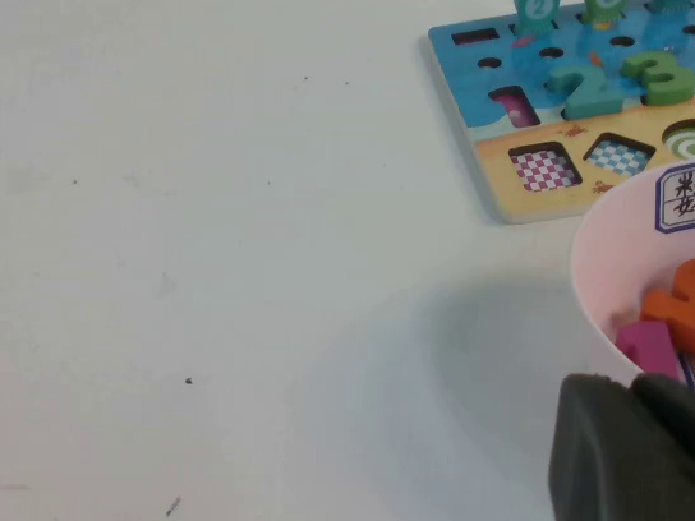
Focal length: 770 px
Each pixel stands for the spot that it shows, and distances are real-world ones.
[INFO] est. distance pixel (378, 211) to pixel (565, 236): 80 mm
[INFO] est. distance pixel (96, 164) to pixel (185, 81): 86 mm
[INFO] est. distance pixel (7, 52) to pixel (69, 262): 236 mm
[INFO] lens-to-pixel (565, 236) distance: 319 mm
